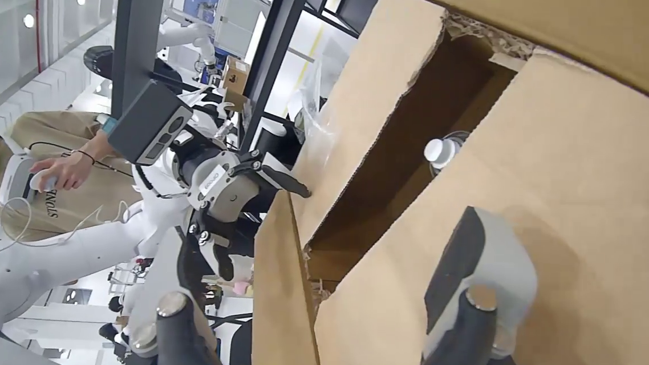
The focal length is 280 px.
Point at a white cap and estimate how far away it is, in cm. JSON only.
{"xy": [440, 151], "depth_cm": 20.0}
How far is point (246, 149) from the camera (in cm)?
78.3
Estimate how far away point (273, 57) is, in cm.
66.4
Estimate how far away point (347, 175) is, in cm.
23.7
